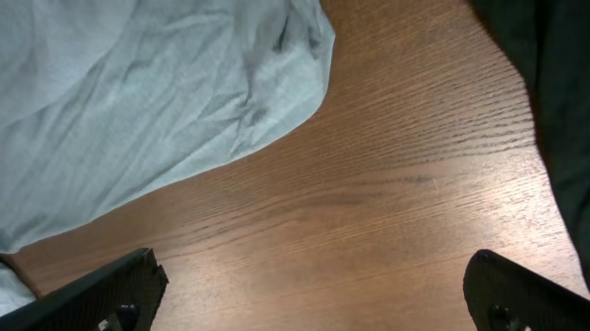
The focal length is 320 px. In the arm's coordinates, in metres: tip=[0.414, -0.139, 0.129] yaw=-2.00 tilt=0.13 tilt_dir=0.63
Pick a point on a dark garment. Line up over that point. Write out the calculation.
Dark garment: pixel (563, 39)
Spot straight below the gripper: (335, 155)
Offset right in the image ≈ 0.120 m
Offset up in the image ≈ 0.075 m
Image right, in the arm's axes = (cos(yaw), sin(yaw)) = (cos(-2.00), sin(-2.00)) = (-0.416, -0.909)
Image up, in the arm's axes = (-sin(yaw), cos(yaw)) = (0.909, -0.416)
Move = offset right · image right + offset up · image up = 0.120 · (-0.416, -0.909) + 0.075 · (0.909, -0.416) = (0.018, -0.140) m
Target = tip + move = (0.414, -0.139) + (0.018, -0.140) = (0.432, -0.279) m
Distance to move = √(0.018² + (-0.140)²) = 0.141 m
Already lined up (within 0.02 m)? 0.141 ≥ 0.02, so no
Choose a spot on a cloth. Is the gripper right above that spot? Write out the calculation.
Cloth: pixel (153, 87)
Spot straight below the gripper: (335, 155)
Offset right in the image ≈ -0.124 m
Offset up in the image ≈ 0.045 m
Image right, in the arm's axes = (cos(yaw), sin(yaw)) = (cos(-2.00), sin(-2.00)) = (-0.416, -0.909)
Image up, in the arm's axes = (-sin(yaw), cos(yaw)) = (0.909, -0.416)
Move = offset right · image right + offset up · image up = -0.124 · (-0.416, -0.909) + 0.045 · (0.909, -0.416) = (0.092, 0.094) m
Target = tip + move = (0.414, -0.139) + (0.092, 0.094) = (0.506, -0.045) m
Distance to move = √(0.092² + 0.094²) = 0.132 m
Lined up (within 0.02 m)? 0.132 ≥ 0.02, so no
